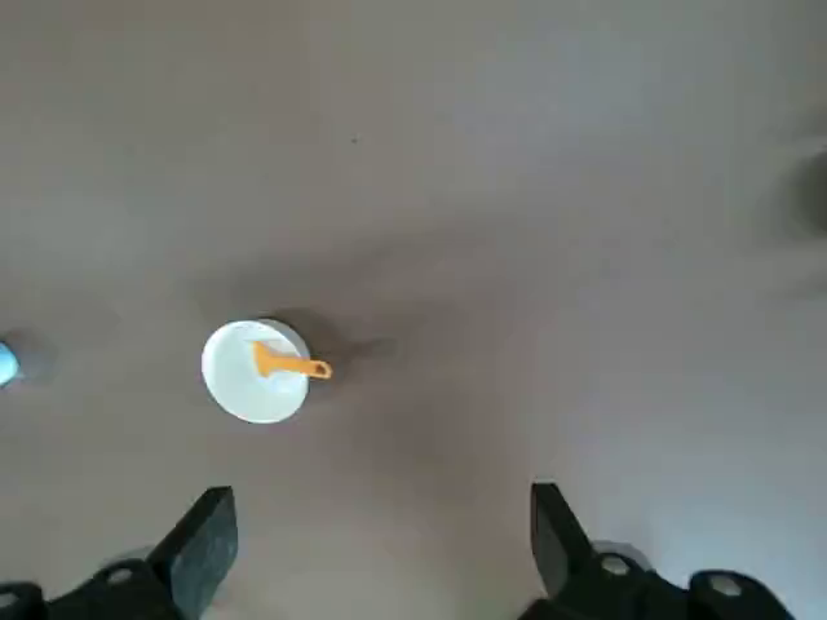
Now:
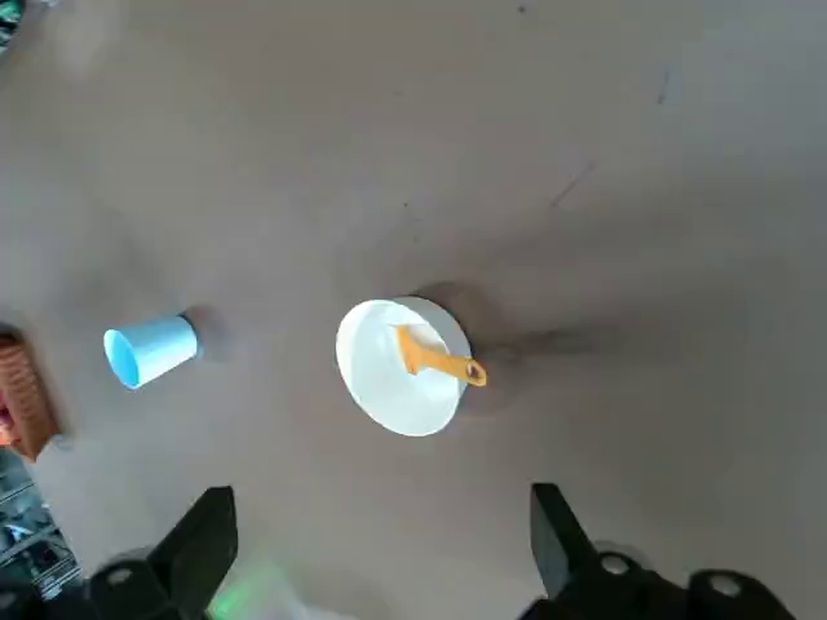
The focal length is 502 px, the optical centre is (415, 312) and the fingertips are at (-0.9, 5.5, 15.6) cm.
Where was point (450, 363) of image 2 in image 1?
[302, 364]
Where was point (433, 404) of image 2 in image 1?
[282, 399]
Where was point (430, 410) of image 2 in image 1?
[281, 403]
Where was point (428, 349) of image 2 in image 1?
[279, 357]
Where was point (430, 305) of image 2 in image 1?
[279, 324]
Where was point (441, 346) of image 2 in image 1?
[291, 354]
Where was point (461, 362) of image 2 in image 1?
[311, 362]
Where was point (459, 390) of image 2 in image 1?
[307, 385]
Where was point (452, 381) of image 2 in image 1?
[299, 379]
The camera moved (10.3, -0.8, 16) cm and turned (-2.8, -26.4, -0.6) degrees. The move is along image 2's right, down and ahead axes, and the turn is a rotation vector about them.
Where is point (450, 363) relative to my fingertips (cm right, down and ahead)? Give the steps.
Match in image 1: (302, 364)
Lens distortion: small
Corrected for the turn = (302, 364) rotated by (2.8, 26.4, 0.6) degrees = (537, 339)
Disparity in x = 537 − 450 = 87 px
Pixels from centre = 537 − 415 = 122 px
Depth = (focal length × move right − pixels from centre × move ahead) ÷ disparity = (502 × 10.3 − 122 × 16) ÷ 87 = (5170.6 − 1952) ÷ 87 = 3218.6 ÷ 87 = 37.0 cm
Right of the camera = (x − centre x) × depth ÷ focal length = (450 − 415) × 37.0 ÷ 502 = 2.6 cm
Down from the camera = (y − centre y) × depth ÷ focal length = (363 − 312) × 37.0 ÷ 502 = 3.8 cm
From the fingertips = (right, down, depth) − fingertips = (2.6, 3.8, 37.0) − (-0.9, 5.5, 15.6) = (3.5, -1.7, 21.4) cm
Between the fingers? no
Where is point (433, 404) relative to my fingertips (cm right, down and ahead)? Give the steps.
Match in image 1: (282, 399)
Lens distortion: small
Corrected for the turn = (282, 399) rotated by (2.8, 26.4, 0.6) degrees = (517, 372)
Disparity in x = 517 − 433 = 84 px
Pixels from centre = 517 − 415 = 102 px
Depth = (focal length × move right − pixels from centre × move ahead) ÷ disparity = (502 × 10.3 − 102 × 16) ÷ 84 = (5170.6 − 1632) ÷ 84 = 3538.6 ÷ 84 = 42.1 cm
Right of the camera = (x − centre x) × depth ÷ focal length = (433 − 415) × 42.1 ÷ 502 = 1.5 cm
Down from the camera = (y − centre y) × depth ÷ focal length = (404 − 312) × 42.1 ÷ 502 = 7.7 cm
From the fingertips = (right, down, depth) − fingertips = (1.5, 7.7, 42.1) − (-0.9, 5.5, 15.6) = (2.4, 2.2, 26.5) cm
Between the fingers? no
